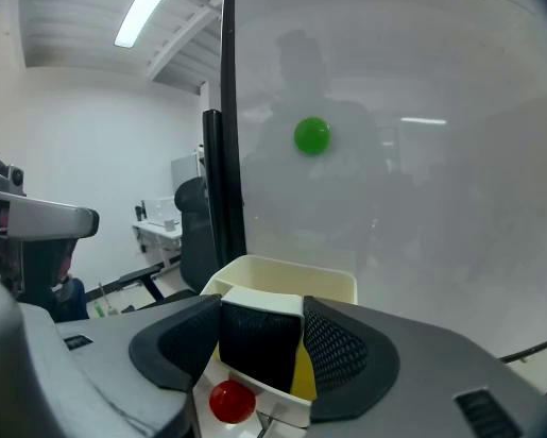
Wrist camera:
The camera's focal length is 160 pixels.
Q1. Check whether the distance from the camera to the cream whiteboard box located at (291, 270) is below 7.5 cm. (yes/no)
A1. no

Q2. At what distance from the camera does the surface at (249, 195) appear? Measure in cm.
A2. 17.1

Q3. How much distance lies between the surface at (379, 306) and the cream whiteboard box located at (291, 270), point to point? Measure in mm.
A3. 99

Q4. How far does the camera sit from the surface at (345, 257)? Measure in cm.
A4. 14.1

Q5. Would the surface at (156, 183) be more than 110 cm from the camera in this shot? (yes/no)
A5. yes

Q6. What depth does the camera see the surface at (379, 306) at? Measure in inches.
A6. 5.3

